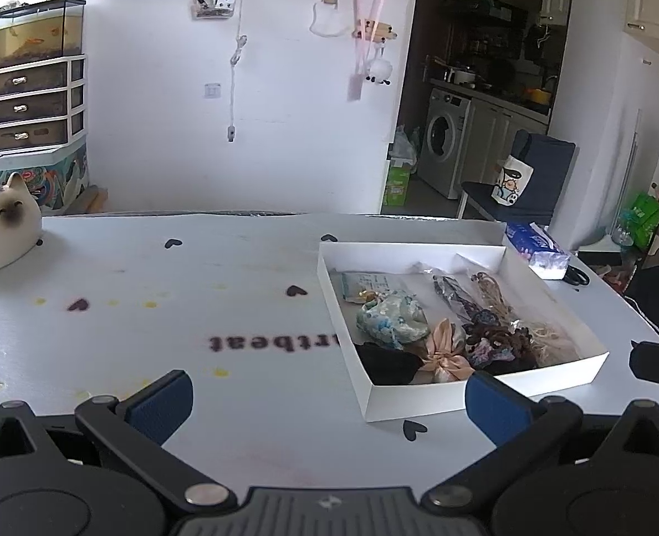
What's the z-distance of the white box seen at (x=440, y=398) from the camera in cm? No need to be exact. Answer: 37 cm
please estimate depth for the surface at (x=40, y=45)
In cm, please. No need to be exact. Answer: 91 cm
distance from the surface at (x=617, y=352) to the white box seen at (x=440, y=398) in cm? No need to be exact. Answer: 34 cm
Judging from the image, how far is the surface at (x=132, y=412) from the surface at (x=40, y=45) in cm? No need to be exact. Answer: 137 cm
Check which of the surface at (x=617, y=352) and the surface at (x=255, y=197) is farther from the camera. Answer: The surface at (x=255, y=197)
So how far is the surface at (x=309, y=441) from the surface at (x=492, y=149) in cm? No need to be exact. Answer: 261 cm
